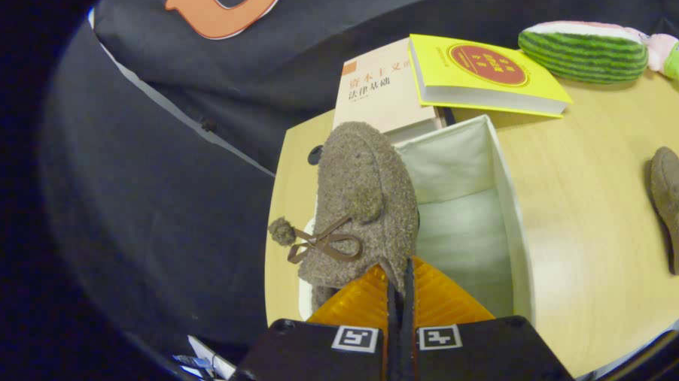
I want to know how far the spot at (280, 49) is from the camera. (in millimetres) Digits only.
515
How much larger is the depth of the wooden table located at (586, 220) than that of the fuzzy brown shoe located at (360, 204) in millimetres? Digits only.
46
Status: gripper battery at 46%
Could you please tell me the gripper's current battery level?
The gripper's battery is at 46%.
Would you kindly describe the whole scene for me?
A gripper with orange fingers is at a fuzzy brown shoe, which is over or beside an open, pale box on a light wooden table. Two books lie behind the box, with a green striped plush further to the right. Another brown shoe is partly visible at the right edge, and dark fabric fills much of the left side.
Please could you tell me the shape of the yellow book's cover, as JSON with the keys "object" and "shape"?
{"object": "yellow book cover", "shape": "rectangular"}
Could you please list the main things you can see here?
Shoes, books, an open box, a watermelon-patterned plush, a table and a gripper.
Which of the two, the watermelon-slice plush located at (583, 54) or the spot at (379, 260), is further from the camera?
watermelon-slice plush located at (583, 54)
